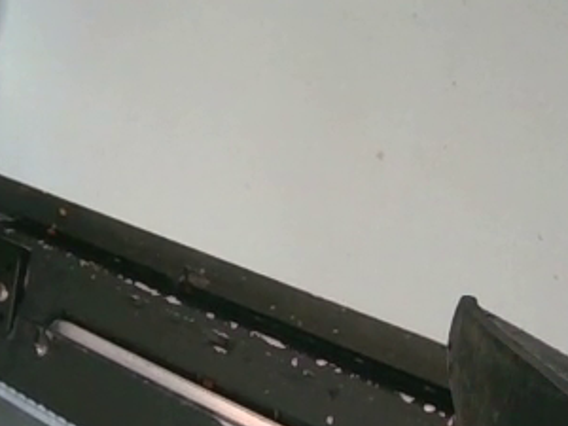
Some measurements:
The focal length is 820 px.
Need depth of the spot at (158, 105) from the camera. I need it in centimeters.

52.7

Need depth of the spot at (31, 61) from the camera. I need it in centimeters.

58.5

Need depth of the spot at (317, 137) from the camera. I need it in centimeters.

47.1

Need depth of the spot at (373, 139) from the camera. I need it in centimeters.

45.4

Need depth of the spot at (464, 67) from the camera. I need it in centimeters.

42.7

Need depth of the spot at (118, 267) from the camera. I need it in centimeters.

55.4

